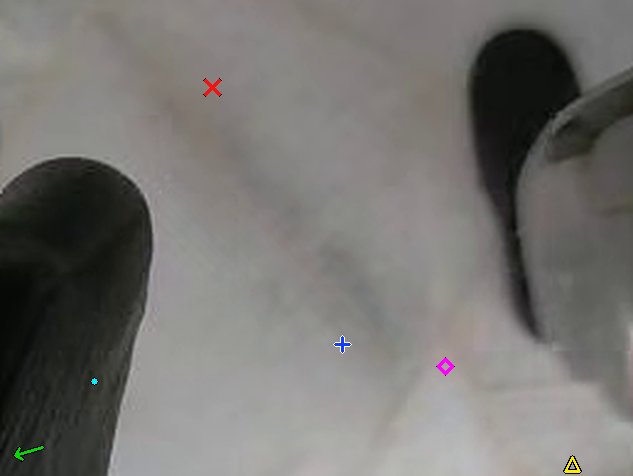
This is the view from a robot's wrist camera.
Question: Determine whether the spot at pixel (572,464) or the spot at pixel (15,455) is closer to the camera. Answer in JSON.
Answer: {"value": "spot at pixel (15,455)"}

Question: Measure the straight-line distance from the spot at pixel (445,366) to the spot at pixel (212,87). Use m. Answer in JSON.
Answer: {"value_m": 0.208}

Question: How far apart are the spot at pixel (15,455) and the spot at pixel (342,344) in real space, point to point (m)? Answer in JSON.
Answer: {"value_m": 0.523}

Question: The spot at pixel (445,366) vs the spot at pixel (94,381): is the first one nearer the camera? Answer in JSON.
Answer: {"value": false}

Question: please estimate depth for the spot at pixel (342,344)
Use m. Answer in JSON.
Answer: {"value_m": 0.589}

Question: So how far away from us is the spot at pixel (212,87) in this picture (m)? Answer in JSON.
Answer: {"value_m": 0.561}

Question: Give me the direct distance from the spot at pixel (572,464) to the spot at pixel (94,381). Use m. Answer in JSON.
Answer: {"value_m": 0.543}

